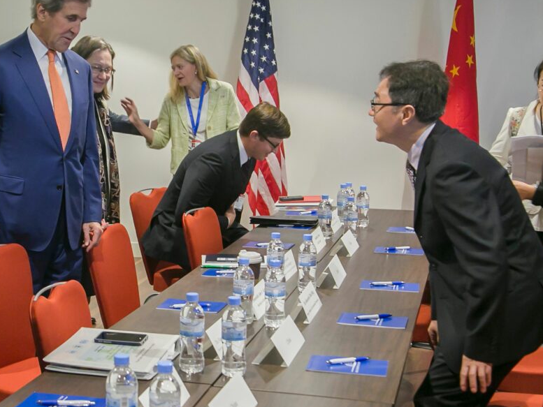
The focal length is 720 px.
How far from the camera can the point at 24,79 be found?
116 inches

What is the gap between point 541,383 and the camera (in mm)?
2640

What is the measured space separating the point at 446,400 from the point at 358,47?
14.7 ft

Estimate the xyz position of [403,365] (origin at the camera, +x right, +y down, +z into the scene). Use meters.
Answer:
(0.37, 0.46, 2.03)

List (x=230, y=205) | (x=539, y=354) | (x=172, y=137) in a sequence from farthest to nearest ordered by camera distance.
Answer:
(x=172, y=137) → (x=230, y=205) → (x=539, y=354)

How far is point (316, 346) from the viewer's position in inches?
85.7

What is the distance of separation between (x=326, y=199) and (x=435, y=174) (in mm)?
2177

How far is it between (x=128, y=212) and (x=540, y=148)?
3980 millimetres

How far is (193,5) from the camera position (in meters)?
6.19

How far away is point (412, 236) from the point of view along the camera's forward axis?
392cm

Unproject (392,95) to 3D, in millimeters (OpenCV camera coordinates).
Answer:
(379, -338, 2266)

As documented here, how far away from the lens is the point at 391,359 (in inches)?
81.1

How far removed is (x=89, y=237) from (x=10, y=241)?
34 centimetres

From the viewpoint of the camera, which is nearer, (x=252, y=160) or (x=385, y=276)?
(x=385, y=276)

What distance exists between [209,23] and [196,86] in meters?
1.24

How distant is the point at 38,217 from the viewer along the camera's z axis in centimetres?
305

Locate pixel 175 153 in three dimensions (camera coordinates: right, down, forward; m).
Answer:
(-0.72, -0.38, 5.39)

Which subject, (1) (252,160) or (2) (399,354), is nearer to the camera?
(2) (399,354)

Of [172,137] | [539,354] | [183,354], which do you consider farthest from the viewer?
[172,137]

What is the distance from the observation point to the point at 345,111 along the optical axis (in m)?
6.30

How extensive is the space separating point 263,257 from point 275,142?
2.74 feet

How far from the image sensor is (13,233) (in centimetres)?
303

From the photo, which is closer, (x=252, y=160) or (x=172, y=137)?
(x=252, y=160)
